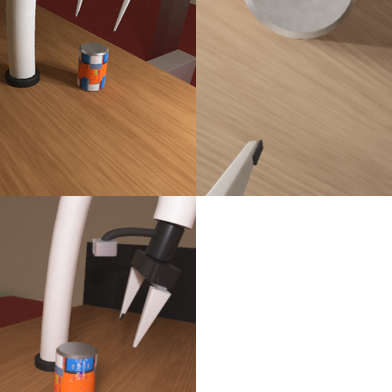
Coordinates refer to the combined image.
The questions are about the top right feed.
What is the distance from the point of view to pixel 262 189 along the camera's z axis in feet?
1.002

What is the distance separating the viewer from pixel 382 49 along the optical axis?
0.901 ft

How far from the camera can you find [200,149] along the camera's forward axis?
292 millimetres

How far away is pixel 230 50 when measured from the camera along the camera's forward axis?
270 mm

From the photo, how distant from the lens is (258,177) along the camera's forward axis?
11.90 inches
